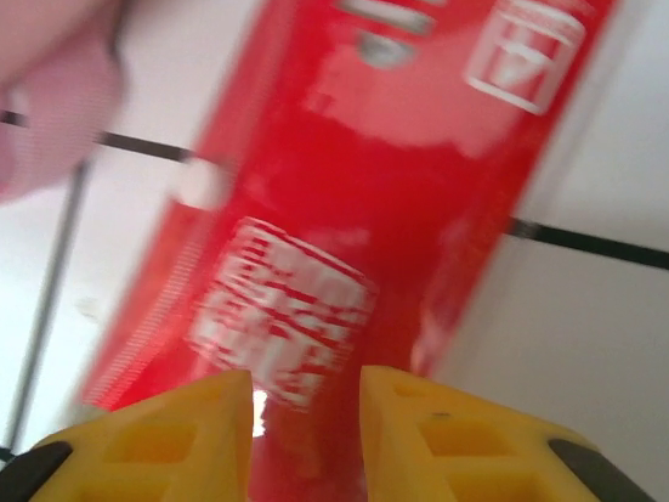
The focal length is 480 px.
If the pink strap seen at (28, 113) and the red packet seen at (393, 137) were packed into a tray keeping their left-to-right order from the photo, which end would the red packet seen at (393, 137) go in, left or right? Right
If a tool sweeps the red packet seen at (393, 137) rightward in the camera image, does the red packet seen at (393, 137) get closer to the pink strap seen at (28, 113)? No
